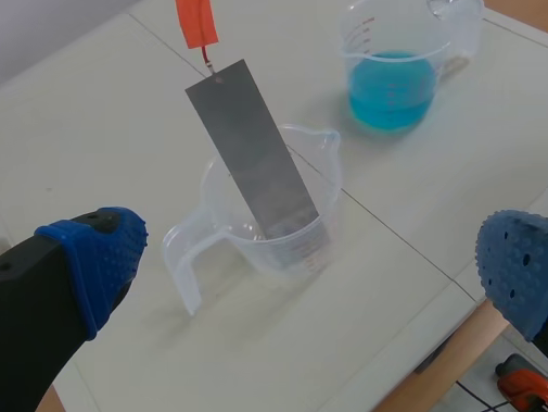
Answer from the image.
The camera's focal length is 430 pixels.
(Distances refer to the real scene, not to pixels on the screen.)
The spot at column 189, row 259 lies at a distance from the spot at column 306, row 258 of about 8 cm.
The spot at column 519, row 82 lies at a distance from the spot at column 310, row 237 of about 28 cm.
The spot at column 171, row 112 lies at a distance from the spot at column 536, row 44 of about 37 cm.
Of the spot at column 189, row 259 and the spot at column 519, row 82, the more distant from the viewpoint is the spot at column 519, row 82.
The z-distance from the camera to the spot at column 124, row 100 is 47 cm.
